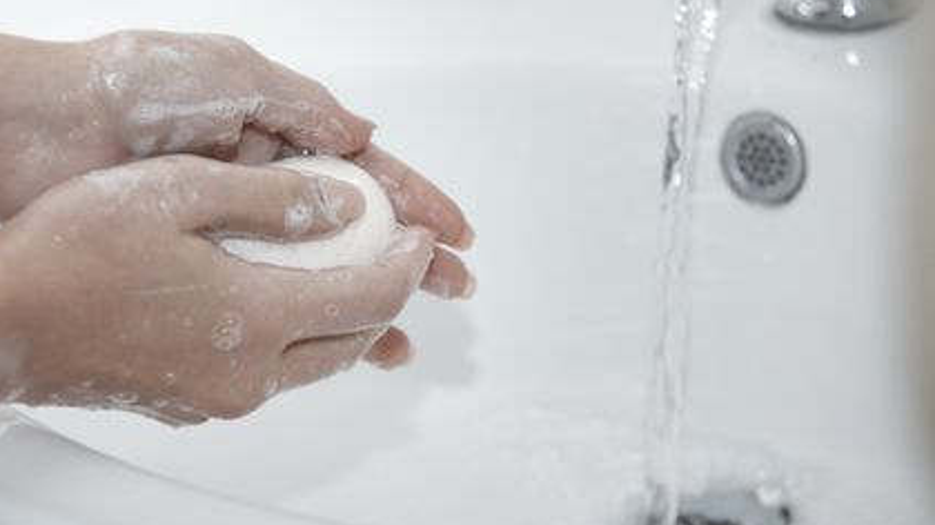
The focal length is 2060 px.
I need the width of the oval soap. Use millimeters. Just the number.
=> 63
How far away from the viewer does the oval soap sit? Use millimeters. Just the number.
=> 800
